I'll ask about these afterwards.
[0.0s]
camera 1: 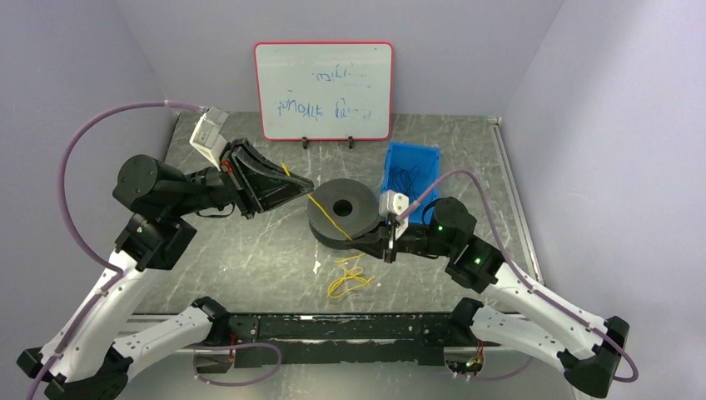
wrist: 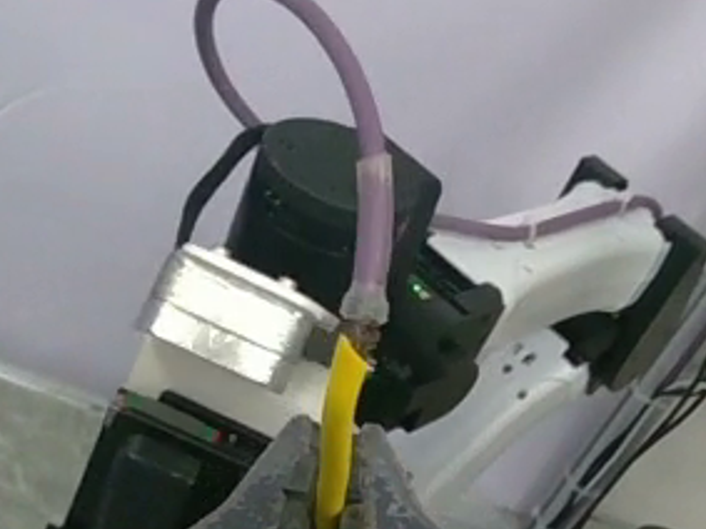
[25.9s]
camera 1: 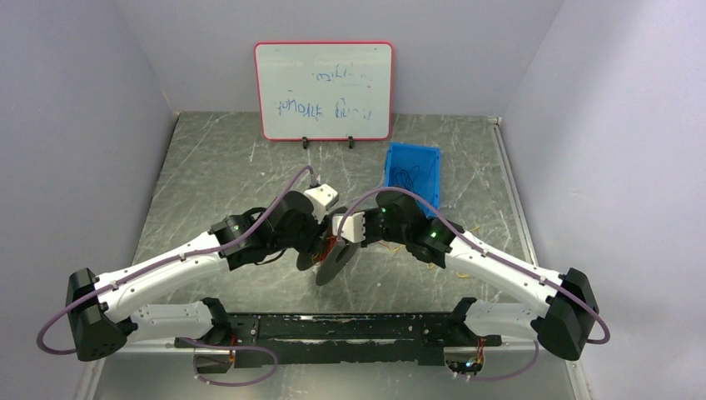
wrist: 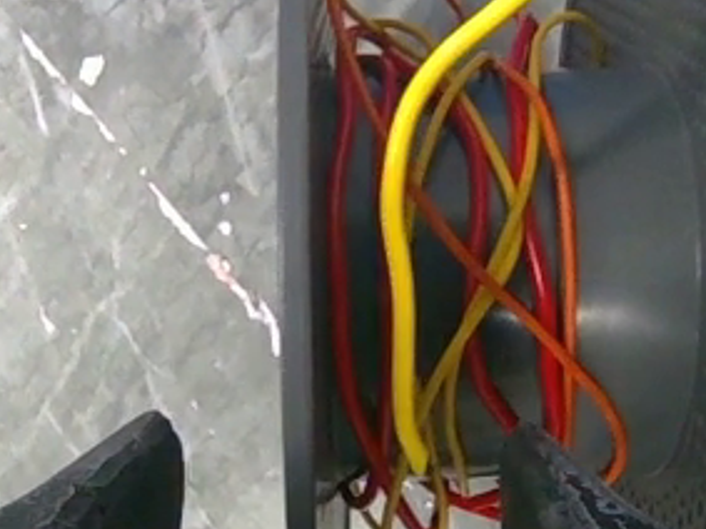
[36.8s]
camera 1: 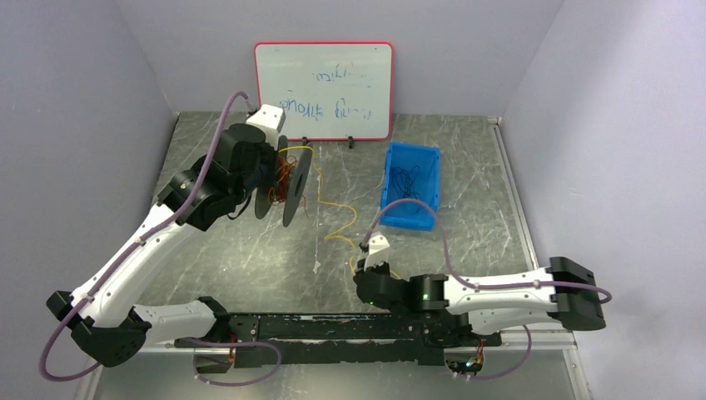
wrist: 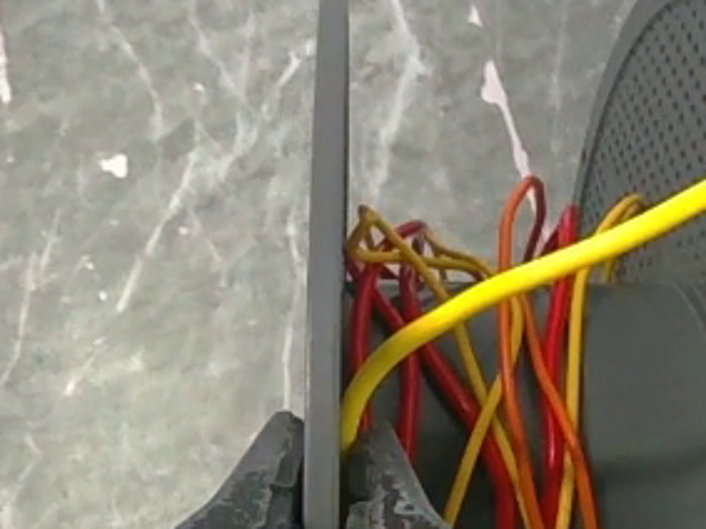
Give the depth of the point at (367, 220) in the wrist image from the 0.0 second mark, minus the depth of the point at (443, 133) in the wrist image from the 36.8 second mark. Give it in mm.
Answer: -171 millimetres
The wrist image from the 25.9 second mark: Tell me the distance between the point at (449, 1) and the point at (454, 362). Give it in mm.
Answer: 169 millimetres
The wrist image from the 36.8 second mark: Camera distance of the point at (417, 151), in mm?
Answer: 494 millimetres
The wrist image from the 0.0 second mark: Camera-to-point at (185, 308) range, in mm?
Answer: 278 millimetres
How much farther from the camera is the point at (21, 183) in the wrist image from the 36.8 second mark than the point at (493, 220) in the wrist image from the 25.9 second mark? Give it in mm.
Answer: 338 millimetres
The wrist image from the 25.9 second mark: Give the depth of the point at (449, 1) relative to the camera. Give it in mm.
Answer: 314 millimetres
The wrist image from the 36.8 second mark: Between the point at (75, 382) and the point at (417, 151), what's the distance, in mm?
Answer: 186 millimetres
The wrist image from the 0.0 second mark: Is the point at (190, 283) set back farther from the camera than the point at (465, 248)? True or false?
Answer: False
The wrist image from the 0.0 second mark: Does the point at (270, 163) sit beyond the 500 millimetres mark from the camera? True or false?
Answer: False
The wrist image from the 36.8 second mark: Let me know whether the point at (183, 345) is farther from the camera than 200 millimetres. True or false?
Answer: True
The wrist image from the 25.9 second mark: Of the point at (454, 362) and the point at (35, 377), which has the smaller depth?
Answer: The point at (454, 362)
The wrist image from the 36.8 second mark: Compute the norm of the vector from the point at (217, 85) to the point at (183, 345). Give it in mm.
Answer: 125 millimetres
